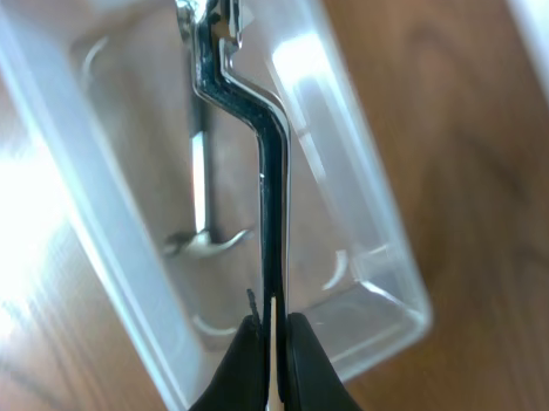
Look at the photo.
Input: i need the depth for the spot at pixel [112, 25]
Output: Around 314 mm.
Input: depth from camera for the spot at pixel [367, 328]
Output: 368 mm, roughly.
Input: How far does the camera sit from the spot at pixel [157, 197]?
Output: The camera is 328 mm from the spot at pixel [157, 197].
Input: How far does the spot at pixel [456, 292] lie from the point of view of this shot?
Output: 379 mm or so.
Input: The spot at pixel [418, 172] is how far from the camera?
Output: The depth is 364 mm.
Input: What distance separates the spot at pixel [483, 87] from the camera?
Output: Somewhere near 368 mm.
